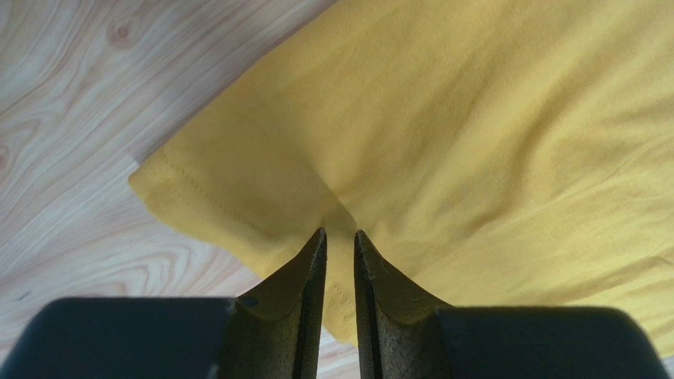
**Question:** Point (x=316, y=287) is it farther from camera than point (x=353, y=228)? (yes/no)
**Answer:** no

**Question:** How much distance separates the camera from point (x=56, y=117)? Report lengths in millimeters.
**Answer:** around 118 millimetres

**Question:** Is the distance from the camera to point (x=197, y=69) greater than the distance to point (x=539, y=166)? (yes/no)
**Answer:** no

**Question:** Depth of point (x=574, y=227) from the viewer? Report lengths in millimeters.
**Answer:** around 165 millimetres

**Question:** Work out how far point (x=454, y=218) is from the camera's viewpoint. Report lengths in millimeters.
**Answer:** around 152 millimetres

